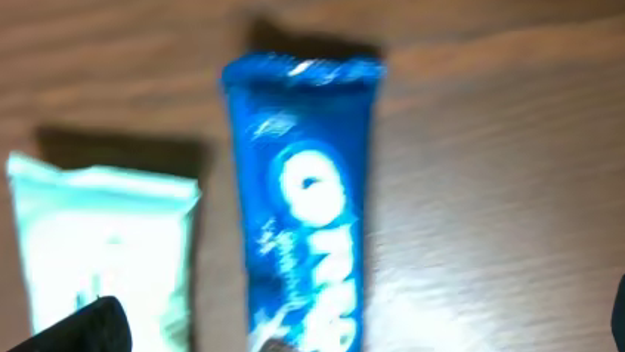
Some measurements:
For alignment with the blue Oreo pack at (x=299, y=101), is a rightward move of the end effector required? No.
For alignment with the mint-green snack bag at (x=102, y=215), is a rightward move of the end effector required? No.
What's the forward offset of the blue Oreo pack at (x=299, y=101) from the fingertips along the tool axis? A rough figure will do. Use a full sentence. Only counting the approach direction, the blue Oreo pack at (x=299, y=101) is forward of the fingertip plane by 10 centimeters.
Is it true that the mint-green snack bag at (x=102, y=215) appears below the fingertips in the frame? No.
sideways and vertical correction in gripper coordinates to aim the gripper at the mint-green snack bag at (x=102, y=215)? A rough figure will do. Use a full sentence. The in-plane displacement from the gripper axis to the mint-green snack bag at (x=102, y=215) amounts to 11 centimeters to the left and 4 centimeters down.
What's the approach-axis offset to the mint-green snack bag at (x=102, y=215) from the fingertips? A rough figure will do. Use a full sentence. In the pointing direction, the distance still to close between the jaws and the mint-green snack bag at (x=102, y=215) is 10 centimeters.
